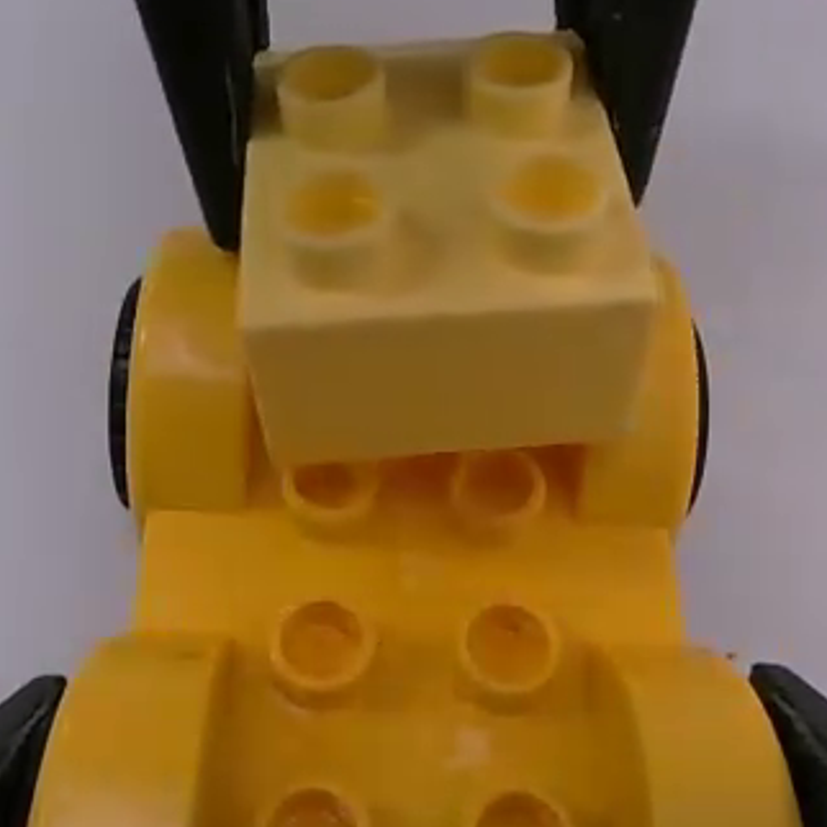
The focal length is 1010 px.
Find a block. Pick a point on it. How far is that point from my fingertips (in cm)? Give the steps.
Where the fingertips would meet: at (413, 730), depth ≈ 9.5 cm
Block: at (450, 291), depth ≈ 8.0 cm
Ahead = object depth - fingertip depth = 8.0 - 9.5 = -1.5 cm
Right of the fingertips ≈ 0.3 cm
Down from the fingertips ≈ -4.0 cm
Straight-line distance = √(ahead² + right² + down²) = √((-1.5)² + 0.3² + (-4.0)²) = 4.3 cm
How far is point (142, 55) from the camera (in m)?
0.177
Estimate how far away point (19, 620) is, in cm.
11.1
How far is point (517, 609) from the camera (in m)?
0.092
